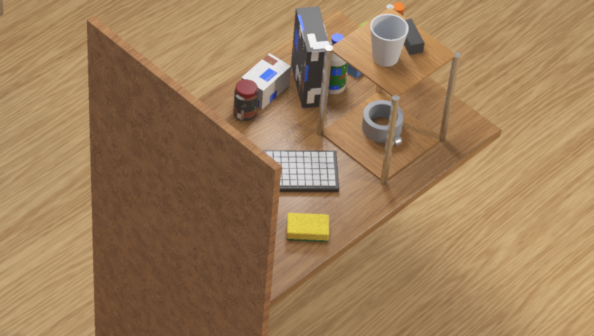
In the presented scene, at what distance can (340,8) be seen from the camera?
638.1 cm

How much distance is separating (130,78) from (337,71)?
2.367 feet

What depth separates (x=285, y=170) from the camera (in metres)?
4.810

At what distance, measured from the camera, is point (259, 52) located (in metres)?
6.221

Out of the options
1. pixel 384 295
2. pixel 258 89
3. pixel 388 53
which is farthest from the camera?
pixel 384 295

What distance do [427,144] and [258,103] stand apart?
44.4 centimetres

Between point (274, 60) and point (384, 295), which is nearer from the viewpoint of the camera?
point (274, 60)

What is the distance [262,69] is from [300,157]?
0.274 meters

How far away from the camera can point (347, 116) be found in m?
4.962

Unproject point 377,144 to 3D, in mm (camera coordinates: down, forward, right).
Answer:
(-59, 4904, 203)

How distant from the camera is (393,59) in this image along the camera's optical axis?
465.0 cm

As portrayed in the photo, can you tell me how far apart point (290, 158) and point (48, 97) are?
1.426 metres

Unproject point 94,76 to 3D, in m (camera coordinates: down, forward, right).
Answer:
(-0.215, 4.550, -0.476)

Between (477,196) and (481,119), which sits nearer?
(481,119)

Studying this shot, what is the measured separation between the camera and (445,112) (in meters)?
4.851

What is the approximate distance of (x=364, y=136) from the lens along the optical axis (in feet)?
16.143

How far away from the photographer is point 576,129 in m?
6.079
